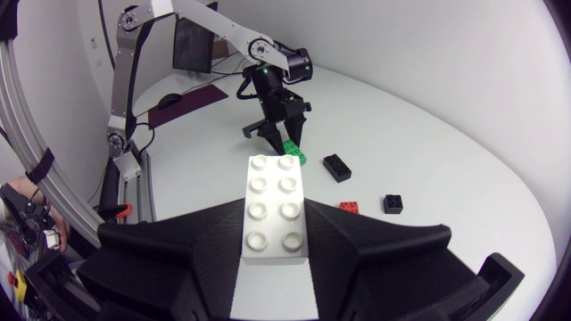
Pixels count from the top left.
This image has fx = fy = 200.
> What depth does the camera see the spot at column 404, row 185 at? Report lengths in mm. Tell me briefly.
Measured from the camera, the spot at column 404, row 185 is 361 millimetres away.
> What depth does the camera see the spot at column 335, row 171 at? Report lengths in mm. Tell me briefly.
Measured from the camera, the spot at column 335, row 171 is 393 millimetres away.
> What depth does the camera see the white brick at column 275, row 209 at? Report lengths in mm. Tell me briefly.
Measured from the camera, the white brick at column 275, row 209 is 107 millimetres away.
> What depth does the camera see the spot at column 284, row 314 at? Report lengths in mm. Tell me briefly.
Measured from the camera, the spot at column 284, row 314 is 211 millimetres away.
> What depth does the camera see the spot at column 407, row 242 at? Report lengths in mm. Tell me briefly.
Measured from the camera, the spot at column 407, row 242 is 36 millimetres away.
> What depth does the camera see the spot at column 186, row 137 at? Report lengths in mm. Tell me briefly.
Measured from the camera, the spot at column 186, row 137 is 582 millimetres away.
